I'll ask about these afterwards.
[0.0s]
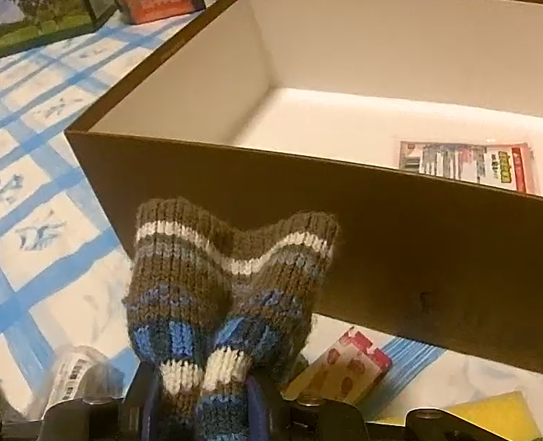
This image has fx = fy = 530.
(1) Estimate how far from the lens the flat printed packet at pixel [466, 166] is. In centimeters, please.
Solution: 39.1 centimeters
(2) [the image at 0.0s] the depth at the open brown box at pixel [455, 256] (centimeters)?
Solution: 23.5 centimeters
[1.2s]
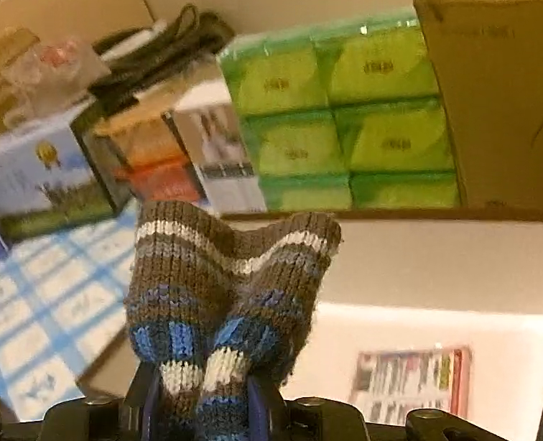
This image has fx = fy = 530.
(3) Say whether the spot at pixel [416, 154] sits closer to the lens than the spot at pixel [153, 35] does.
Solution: yep
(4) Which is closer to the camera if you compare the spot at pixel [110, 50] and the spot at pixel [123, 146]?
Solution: the spot at pixel [123, 146]
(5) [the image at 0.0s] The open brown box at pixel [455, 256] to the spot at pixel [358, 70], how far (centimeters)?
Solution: 28.3 centimeters
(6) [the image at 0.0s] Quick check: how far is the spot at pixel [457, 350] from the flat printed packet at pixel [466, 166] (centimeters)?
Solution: 16.3 centimeters
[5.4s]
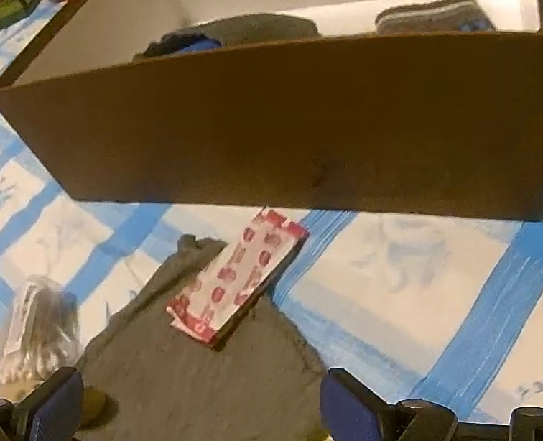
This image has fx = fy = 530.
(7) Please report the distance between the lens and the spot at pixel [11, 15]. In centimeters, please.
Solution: 80.9 centimeters
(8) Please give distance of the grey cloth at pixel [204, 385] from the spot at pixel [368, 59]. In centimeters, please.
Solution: 17.5 centimeters
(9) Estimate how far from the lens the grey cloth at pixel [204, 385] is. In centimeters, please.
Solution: 26.2 centimeters
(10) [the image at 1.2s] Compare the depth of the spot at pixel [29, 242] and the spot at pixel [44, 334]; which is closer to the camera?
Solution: the spot at pixel [44, 334]
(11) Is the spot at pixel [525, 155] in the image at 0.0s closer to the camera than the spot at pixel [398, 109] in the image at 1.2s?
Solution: yep
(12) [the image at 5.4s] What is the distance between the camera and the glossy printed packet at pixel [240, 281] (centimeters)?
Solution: 28.7 centimeters
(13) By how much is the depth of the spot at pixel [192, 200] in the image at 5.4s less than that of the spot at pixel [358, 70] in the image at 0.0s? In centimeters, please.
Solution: 11.6 centimeters
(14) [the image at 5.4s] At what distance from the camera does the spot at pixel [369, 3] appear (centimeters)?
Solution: 45.5 centimeters
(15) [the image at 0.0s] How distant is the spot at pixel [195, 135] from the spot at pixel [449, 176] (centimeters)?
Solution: 20.5 centimeters
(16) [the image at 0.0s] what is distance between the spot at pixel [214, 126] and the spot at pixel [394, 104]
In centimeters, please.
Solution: 16.3 centimeters
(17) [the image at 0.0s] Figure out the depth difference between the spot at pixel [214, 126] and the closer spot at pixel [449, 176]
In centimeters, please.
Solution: 6.9 centimeters
